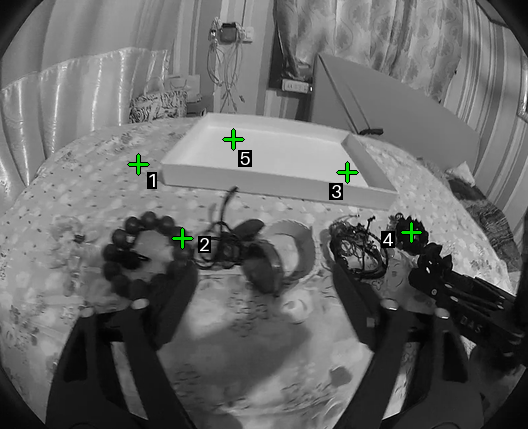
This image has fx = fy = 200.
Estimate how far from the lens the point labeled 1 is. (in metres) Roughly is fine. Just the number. 0.28
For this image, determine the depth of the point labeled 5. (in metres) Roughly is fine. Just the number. 0.37
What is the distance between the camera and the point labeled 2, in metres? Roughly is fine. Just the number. 0.18
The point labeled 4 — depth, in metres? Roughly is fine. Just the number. 0.23
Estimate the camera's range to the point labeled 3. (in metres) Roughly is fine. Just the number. 0.34
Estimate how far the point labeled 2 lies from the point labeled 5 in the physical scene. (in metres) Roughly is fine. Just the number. 0.26
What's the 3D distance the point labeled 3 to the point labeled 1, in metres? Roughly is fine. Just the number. 0.36
